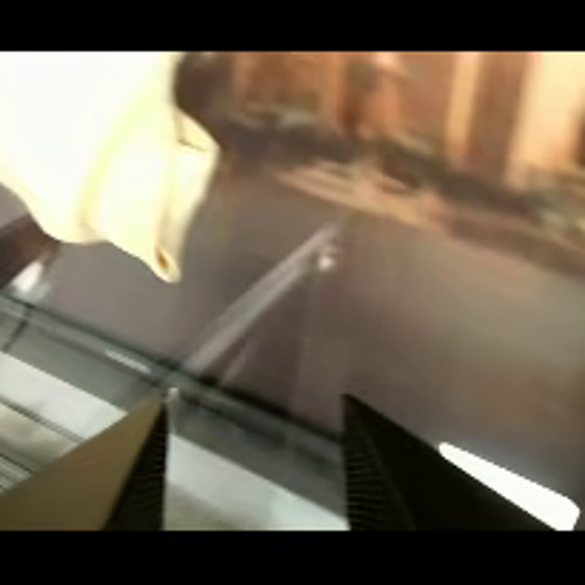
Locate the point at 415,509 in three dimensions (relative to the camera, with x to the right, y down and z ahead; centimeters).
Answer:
(2.7, 4.7, 14.3)

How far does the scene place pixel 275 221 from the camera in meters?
0.313

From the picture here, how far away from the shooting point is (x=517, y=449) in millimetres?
302

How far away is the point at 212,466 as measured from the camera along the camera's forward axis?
39.1cm

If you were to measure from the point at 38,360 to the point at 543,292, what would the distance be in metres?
0.308

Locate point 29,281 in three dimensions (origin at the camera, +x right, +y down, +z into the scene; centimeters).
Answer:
(-16.7, -0.7, 40.7)

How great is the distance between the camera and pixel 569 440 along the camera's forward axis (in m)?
0.290

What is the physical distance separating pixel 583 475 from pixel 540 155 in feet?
0.465

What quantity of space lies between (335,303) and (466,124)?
101 millimetres

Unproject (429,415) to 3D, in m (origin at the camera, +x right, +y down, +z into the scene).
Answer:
(0.065, 0.059, 0.316)

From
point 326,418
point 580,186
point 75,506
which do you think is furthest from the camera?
point 326,418

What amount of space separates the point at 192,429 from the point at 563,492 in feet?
0.664

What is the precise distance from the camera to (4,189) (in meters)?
0.384

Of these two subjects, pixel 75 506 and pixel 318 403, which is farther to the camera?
pixel 318 403

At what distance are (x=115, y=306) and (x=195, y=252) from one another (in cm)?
7.4

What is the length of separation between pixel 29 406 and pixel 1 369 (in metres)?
0.032

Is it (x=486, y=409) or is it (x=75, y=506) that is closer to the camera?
(x=75, y=506)

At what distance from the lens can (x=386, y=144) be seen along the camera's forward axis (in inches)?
10.84

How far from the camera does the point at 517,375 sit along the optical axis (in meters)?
0.289

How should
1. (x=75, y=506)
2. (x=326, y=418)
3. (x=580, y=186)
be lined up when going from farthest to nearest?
(x=326, y=418) → (x=580, y=186) → (x=75, y=506)

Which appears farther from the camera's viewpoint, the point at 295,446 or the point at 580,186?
the point at 295,446

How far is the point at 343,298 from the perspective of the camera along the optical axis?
1.024ft

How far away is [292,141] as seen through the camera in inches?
11.52
